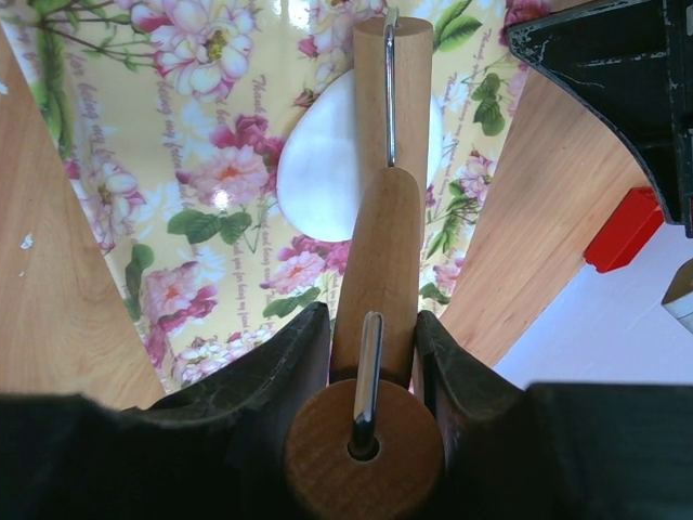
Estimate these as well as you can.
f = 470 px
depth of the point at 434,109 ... 24 cm
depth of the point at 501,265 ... 43 cm
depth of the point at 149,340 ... 23 cm
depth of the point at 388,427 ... 9 cm
